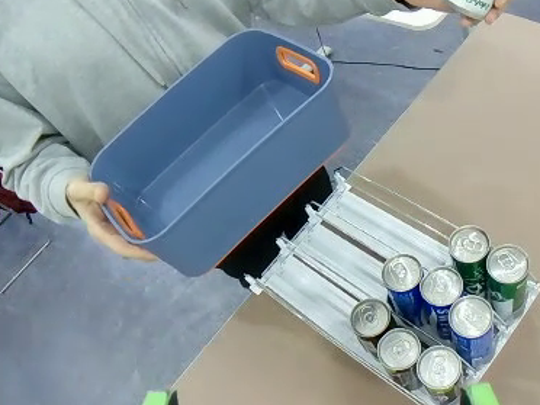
Q1. What's the depth of the surface at x=74, y=108 in this frame?
A. 0.7 ft B. 1.3 ft C. 4.3 ft D. 2.4 ft
A1. D

Q2. What's the depth of the surface at x=382, y=129 in this frame?
A. 7.0 ft B. 11.1 ft
A2. A

Q3. What's the depth of the surface at x=67, y=381 in this frame?
A. 6.5 ft B. 11.5 ft
A3. A

Q4. What's the depth of the surface at x=376, y=179 in this frame?
A. 2.9 ft B. 5.3 ft
A4. A

Q5. What's the depth of the surface at x=109, y=293 in this frame?
A. 27.2 ft B. 3.6 ft C. 13.9 ft D. 7.1 ft
A5. D

